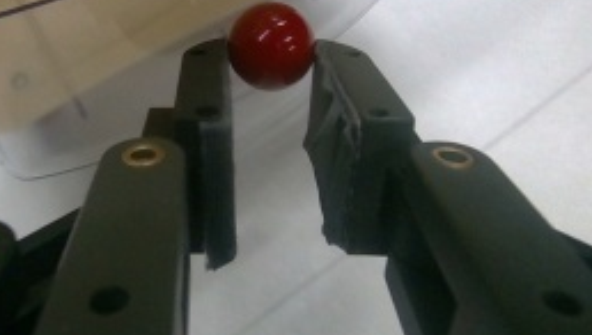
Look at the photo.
| depth of the red knob at x=271, y=44 | 4.5 inches |
| depth of point x=340, y=150 | 3.8 inches |
| estimated depth of point x=489, y=40 | 6.8 inches |
| depth to point x=242, y=170 | 5.8 inches |
| viewer distance to point x=297, y=106 | 6.2 inches |
| viewer distance to point x=253, y=331 | 5.2 inches |
| point x=441, y=260 depth estimate | 2.9 inches |
| distance from camera to point x=154, y=226 | 2.5 inches |
